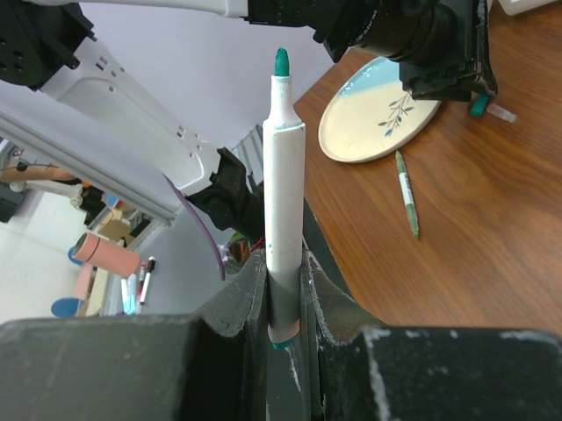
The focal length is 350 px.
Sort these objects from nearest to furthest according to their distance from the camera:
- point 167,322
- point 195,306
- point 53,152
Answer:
point 167,322, point 195,306, point 53,152

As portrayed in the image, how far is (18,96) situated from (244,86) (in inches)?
15.83

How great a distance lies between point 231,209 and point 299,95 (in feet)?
1.18

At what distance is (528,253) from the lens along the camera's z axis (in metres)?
0.29

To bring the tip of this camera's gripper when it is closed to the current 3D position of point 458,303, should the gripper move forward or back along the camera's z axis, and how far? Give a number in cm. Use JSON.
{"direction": "forward", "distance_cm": 16.4}

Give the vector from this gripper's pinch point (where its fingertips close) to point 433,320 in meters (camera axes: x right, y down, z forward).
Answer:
(0.137, 0.080, 0.172)

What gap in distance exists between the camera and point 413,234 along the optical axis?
379 millimetres

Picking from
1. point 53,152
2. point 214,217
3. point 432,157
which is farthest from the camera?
point 53,152

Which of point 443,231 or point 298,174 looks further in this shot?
point 443,231

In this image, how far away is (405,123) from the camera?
45.5 centimetres

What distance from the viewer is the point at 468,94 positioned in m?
0.39

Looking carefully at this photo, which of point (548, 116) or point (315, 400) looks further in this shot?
point (548, 116)

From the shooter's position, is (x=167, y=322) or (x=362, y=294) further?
(x=362, y=294)

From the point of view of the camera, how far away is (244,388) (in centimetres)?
6.1

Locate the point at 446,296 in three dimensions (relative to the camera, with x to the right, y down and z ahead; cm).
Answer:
(14.9, 7.6, 32.3)

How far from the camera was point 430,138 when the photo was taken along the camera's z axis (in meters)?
0.43

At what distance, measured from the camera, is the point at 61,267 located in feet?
8.47

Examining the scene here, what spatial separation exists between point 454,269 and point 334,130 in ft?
1.01

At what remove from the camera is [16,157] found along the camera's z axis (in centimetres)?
87.3

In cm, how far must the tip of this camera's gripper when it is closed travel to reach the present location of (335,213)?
33.6

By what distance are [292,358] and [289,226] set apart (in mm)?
331

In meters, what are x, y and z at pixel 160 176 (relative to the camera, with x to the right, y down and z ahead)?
(-0.288, -0.088, 0.777)

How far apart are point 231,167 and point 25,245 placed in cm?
273.3

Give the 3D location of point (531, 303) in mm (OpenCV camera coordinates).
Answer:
(197, 71, 276)

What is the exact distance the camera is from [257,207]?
52.1cm

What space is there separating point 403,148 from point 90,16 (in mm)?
542

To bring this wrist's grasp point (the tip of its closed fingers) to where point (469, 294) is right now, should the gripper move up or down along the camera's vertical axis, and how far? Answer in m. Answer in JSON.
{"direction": "down", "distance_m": 0.053}
